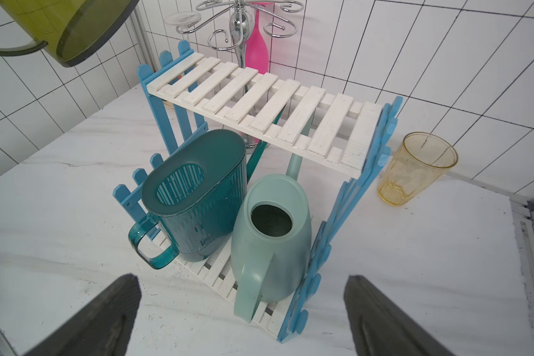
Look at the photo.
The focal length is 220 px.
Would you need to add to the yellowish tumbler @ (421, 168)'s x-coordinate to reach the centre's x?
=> No
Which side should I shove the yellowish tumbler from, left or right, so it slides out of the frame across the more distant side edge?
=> Right
